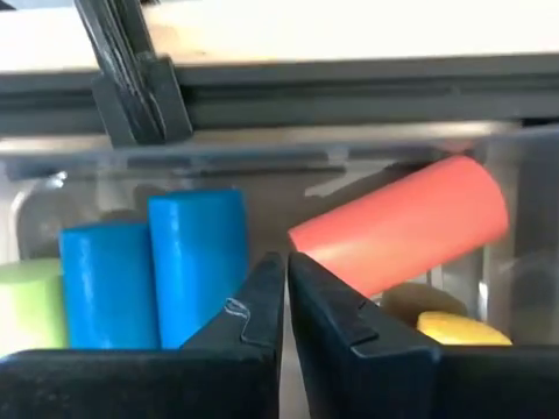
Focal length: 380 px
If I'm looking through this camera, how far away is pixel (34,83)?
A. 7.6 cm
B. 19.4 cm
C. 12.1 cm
C. 12.1 cm

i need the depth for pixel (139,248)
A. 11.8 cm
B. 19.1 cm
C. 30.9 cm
A. 11.8 cm

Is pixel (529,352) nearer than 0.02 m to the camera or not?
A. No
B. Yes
A. No

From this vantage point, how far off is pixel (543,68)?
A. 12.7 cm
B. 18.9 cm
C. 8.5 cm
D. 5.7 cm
A. 12.7 cm

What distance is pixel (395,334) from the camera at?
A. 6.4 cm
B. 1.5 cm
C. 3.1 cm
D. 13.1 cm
A. 6.4 cm

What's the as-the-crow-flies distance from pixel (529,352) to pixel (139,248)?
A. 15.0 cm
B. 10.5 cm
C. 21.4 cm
B. 10.5 cm

